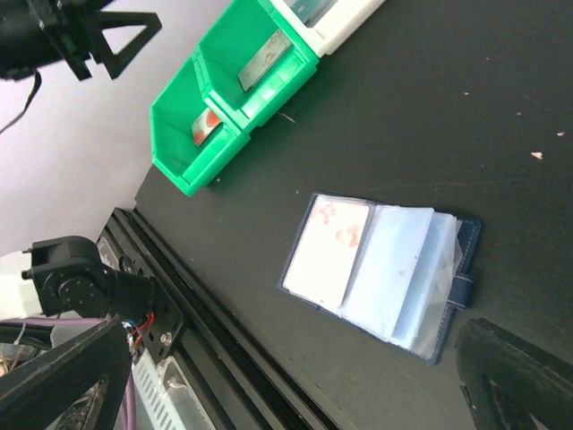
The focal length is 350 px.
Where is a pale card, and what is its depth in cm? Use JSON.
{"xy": [330, 246], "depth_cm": 30.5}
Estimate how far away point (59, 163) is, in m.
0.64
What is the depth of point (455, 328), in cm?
22.6
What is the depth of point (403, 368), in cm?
23.9
